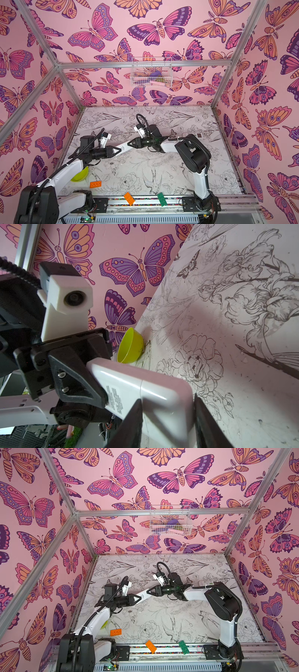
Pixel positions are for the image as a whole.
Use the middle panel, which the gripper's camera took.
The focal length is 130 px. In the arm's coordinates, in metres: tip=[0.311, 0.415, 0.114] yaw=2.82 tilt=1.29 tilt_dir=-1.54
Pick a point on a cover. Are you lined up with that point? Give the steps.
Cover: at (166, 385)
Spot straight below the gripper: (166, 405)
Offset right in the picture ≈ 0.014 m
Offset up in the picture ≈ 0.008 m
Picture right, in the arm's axes = (cos(yaw), sin(yaw)) = (cos(2.82), sin(2.82)) = (-0.949, 0.316)
Picture up, in the arm's axes = (-sin(yaw), cos(yaw)) = (-0.316, -0.949)
Move = offset right × picture right + offset up × picture up = 0.014 × (-0.949, 0.316) + 0.008 × (-0.316, -0.949) = (-0.016, -0.003) m
Goal = tip + move = (0.311, 0.415) + (-0.016, -0.003) = (0.295, 0.412) m
Distance to move = √((-0.016)² + (-0.003)²) = 0.016 m
Lined up (within 0.02 m)? 0.016 < 0.02, so yes
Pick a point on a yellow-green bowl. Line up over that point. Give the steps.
Yellow-green bowl: at (130, 348)
Spot straight below the gripper: (166, 405)
Offset right in the picture ≈ -0.222 m
Offset up in the picture ≈ 0.172 m
Picture right, in the arm's axes = (cos(yaw), sin(yaw)) = (cos(2.82), sin(2.82)) = (-0.949, 0.316)
Picture up, in the arm's axes = (-sin(yaw), cos(yaw)) = (-0.316, -0.949)
Move = offset right × picture right + offset up × picture up = -0.222 × (-0.949, 0.316) + 0.172 × (-0.316, -0.949) = (0.156, -0.233) m
Goal = tip + move = (0.311, 0.415) + (0.156, -0.233) = (0.467, 0.182) m
Distance to move = √(0.156² + (-0.233)²) = 0.280 m
Lined up already (within 0.02 m)? 0.280 ≥ 0.02, so no
